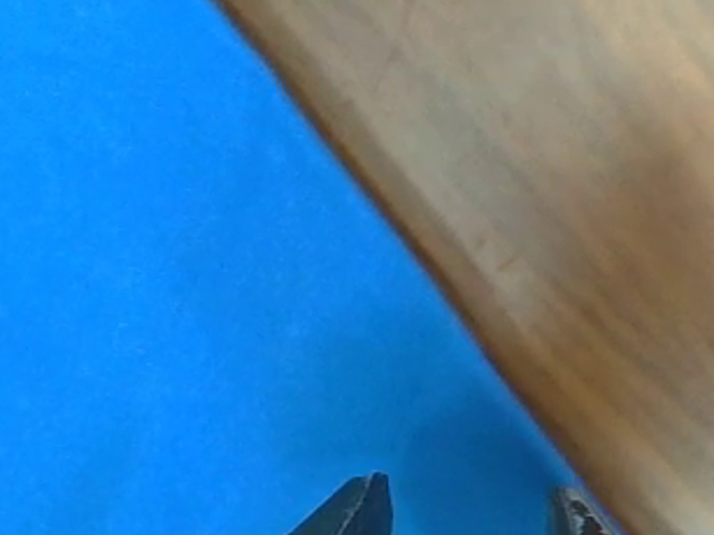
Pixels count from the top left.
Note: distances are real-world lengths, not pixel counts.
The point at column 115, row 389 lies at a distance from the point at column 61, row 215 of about 3 centimeters.
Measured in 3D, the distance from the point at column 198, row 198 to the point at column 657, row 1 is 9 centimeters.
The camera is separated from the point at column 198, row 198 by 17 centimeters.
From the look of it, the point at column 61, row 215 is 18 centimeters from the camera.
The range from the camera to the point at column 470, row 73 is 16 centimeters.
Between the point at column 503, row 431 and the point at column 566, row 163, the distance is 5 centimeters.
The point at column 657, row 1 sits 15 centimeters from the camera.
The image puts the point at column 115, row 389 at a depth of 18 centimeters.
